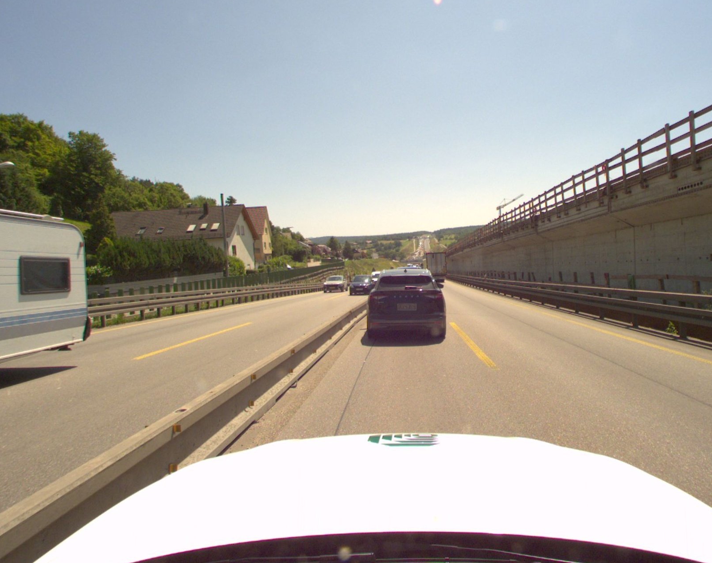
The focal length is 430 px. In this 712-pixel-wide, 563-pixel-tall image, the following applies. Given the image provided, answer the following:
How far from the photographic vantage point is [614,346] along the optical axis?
7858 mm

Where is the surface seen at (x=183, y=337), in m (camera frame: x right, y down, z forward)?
(-4.33, 1.39, 11.54)

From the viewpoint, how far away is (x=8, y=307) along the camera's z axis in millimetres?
6660

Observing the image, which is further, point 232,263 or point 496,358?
point 232,263

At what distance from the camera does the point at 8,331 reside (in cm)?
665

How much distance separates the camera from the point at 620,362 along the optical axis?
21.4 ft

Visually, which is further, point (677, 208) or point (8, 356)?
point (677, 208)

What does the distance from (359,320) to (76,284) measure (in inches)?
302

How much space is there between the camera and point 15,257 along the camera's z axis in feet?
22.1

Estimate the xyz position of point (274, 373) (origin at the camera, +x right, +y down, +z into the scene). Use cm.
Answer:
(-98, 112, 551)

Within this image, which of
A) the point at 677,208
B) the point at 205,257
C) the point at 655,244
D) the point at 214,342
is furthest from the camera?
the point at 205,257

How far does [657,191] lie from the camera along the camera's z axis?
44.6ft

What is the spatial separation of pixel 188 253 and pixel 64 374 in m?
32.2

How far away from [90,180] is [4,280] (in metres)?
79.8

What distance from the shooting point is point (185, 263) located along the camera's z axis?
38039 mm

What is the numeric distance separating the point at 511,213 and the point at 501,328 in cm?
2413

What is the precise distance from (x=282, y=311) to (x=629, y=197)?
14707 mm

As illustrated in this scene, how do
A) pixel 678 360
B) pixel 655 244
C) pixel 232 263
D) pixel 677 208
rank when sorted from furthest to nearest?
pixel 232 263
pixel 655 244
pixel 677 208
pixel 678 360

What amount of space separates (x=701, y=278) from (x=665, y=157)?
426cm

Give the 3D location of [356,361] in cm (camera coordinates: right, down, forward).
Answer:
(5, 136, 748)

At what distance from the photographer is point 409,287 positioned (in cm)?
902

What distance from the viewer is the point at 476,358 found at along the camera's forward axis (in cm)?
727

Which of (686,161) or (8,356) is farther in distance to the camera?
(686,161)
